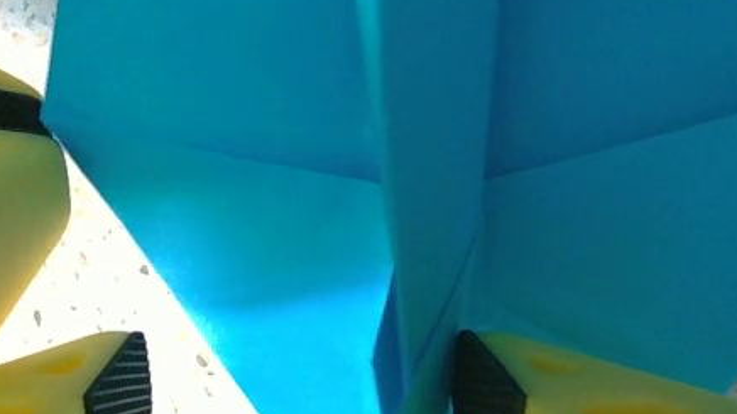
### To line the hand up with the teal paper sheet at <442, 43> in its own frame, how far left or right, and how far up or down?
1.7 centimeters right, 4.4 centimeters up.

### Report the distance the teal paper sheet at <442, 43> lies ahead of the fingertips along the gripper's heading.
1.0 centimeters.

